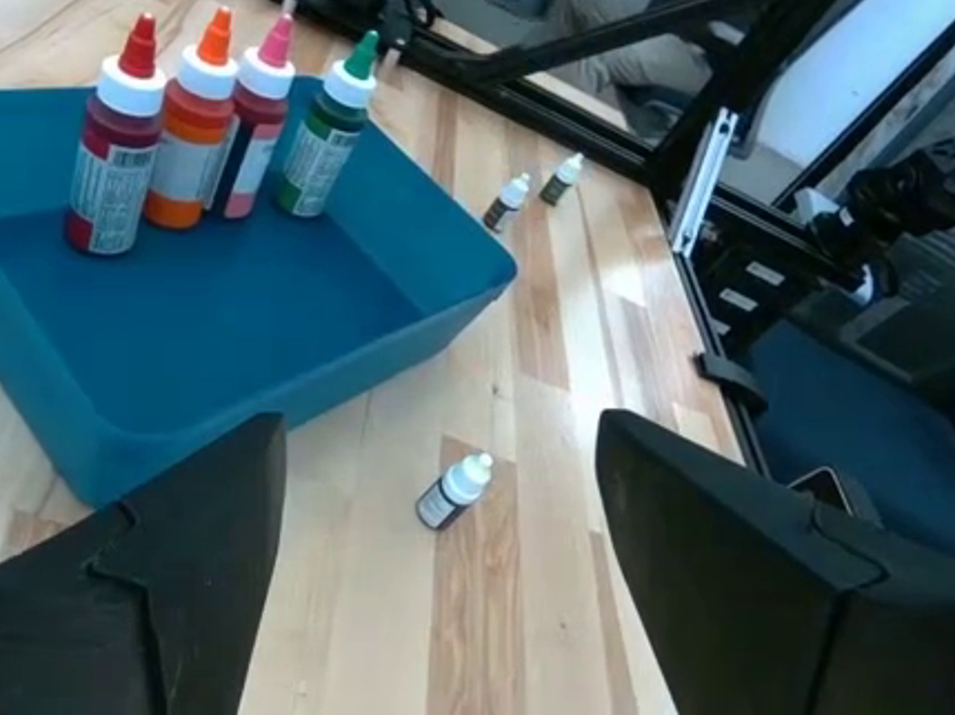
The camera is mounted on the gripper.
From the camera's view, to catch the green-topped bottle located at (336, 118) before it topples sideways into the red-capped bottle located at (107, 178), put the support on its right or left side? left
If this photo is mirrored horizontally, which side of the red-capped bottle located at (107, 178) will the green-topped bottle located at (336, 118) be on, left or right? left
